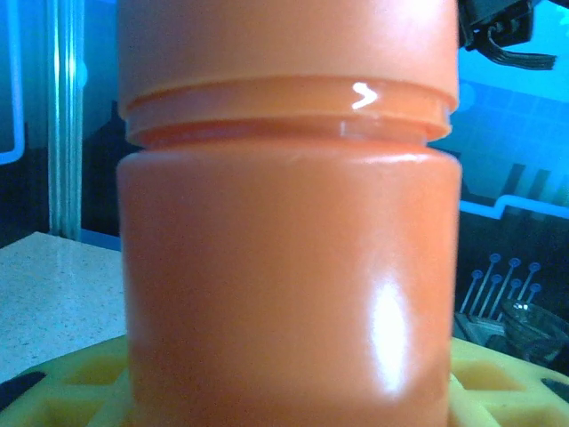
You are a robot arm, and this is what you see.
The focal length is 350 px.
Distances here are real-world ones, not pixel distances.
The straight-line distance between the point at (476, 82) and the point at (18, 351) is 718 millimeters.
Going straight from the point at (514, 109) to the point at (12, 205) covers 830 millimeters.
In camera coordinates, the point at (510, 334) has a depth of 525 millimeters.
The range from the camera to the point at (22, 161) is 563 millimeters.
The point at (476, 82) lies at roughly 539 millimeters from the camera.
From the lens, the point at (514, 109) is about 547 millimeters away.
The estimated depth of the point at (12, 205) from the camera is 565 millimeters.
The point at (18, 351) is at a depth of 384 millimeters.
